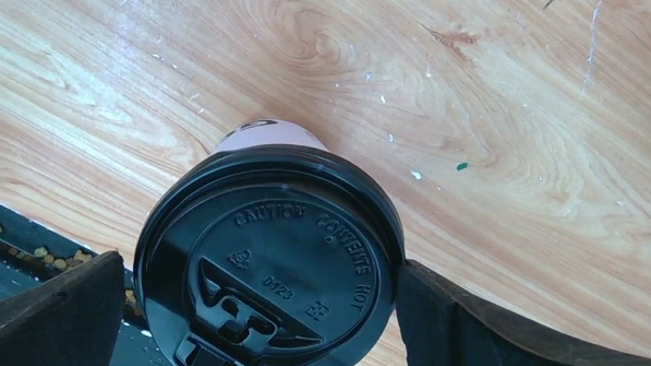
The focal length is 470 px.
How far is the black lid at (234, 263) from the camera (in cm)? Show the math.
True size ≈ 7.7 cm
Edge pixels: (139, 244), (393, 297)
Size in the image = √((393 - 139)² + (297 - 244)²) = 259 px
Distance = focal length · true size / size in the image = 470 · 7.7 / 259 = 14.0 cm
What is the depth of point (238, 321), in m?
0.142
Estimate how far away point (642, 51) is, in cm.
23.3
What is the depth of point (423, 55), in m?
0.233
